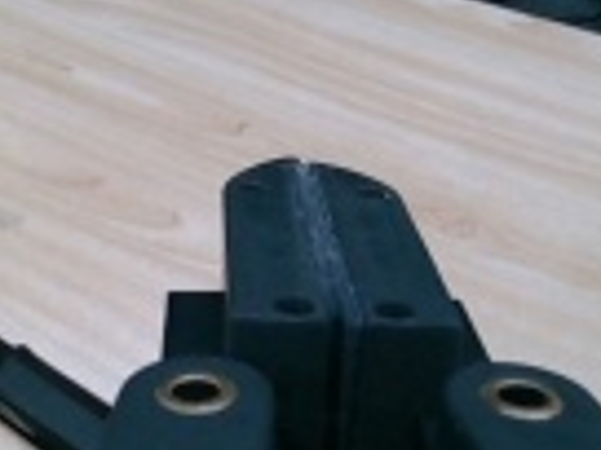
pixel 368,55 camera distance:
47.2 centimeters.
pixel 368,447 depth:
8.0 centimeters.
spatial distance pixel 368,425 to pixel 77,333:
25.2 centimeters.
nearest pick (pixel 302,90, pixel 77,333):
Pixel 77,333.
